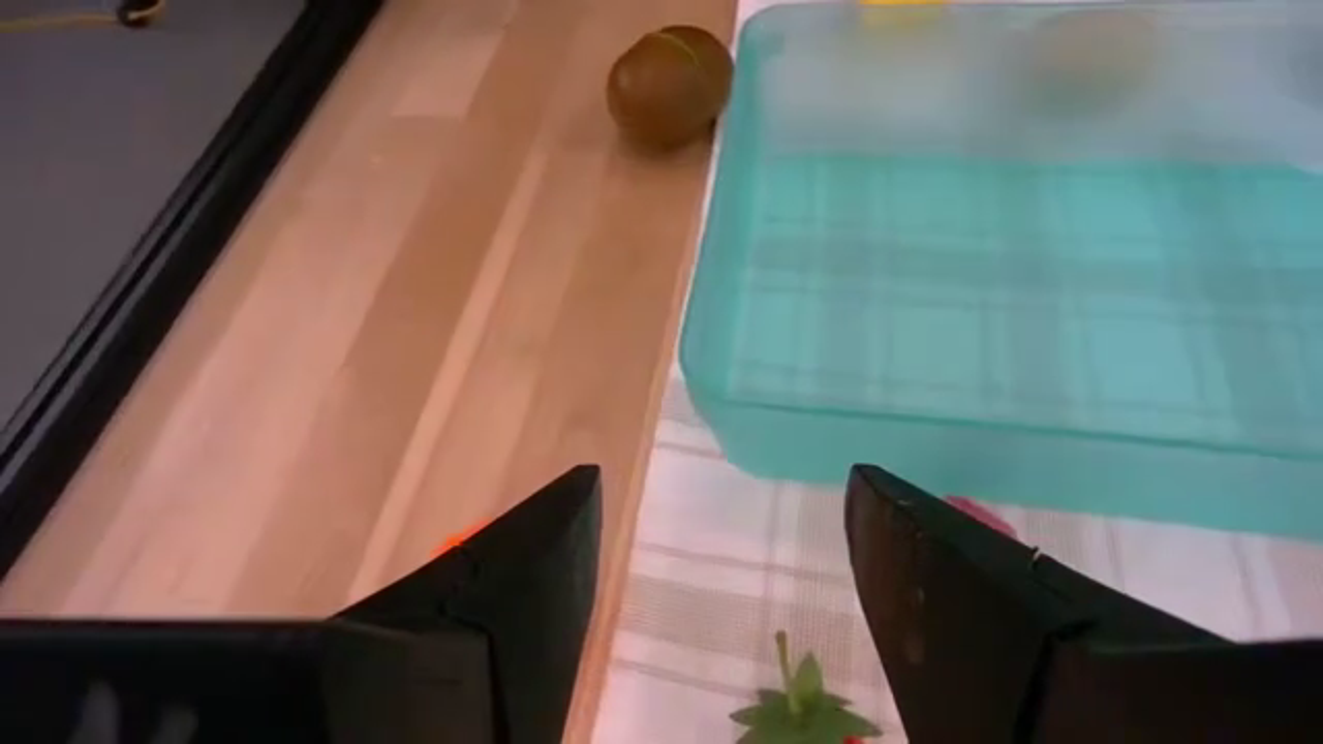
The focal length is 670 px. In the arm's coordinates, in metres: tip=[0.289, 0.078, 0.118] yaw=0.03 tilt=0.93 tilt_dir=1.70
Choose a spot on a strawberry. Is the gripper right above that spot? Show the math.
Strawberry: at (796, 714)
Going straight down, the gripper lands at: (750, 649)
Gap right in the image ≈ 0.012 m
Gap up in the image ≈ -0.019 m
Image right, in the arm's axes = (cos(yaw), sin(yaw)) = (cos(0.03), sin(0.03)) = (1.000, 0.030)
Image up, in the arm's axes = (-sin(yaw), cos(yaw)) = (-0.030, 1.000)
Move = gap right × image right + gap up × image up = 0.012 × (1.000, 0.030) + (-0.019) × (-0.030, 1.000) = (0.013, -0.019) m
New position = tip + move = (0.289, 0.078) + (0.013, -0.019) = (0.302, 0.059) m
Distance to move = √(0.013² + (-0.019)²) = 0.023 m
Lined up (within 0.02 m)? 0.023 ≥ 0.02, so no
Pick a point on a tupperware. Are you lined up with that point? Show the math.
Tupperware: at (1011, 311)
Going straight down, the gripper lands at: (750, 649)
Gap right in the image ≈ 0.111 m
Gap up in the image ≈ 0.123 m
Image right, in the arm's axes = (cos(yaw), sin(yaw)) = (cos(0.03), sin(0.03)) = (1.000, 0.030)
Image up, in the arm's axes = (-sin(yaw), cos(yaw)) = (-0.030, 1.000)
Move = gap right × image right + gap up × image up = 0.111 × (1.000, 0.030) + 0.123 × (-0.030, 1.000) = (0.107, 0.126) m
New position = tip + move = (0.289, 0.078) + (0.107, 0.126) = (0.396, 0.204) m
Distance to move = √(0.107² + 0.126²) = 0.165 m
Lined up (within 0.02 m)? 0.165 ≥ 0.02, so no
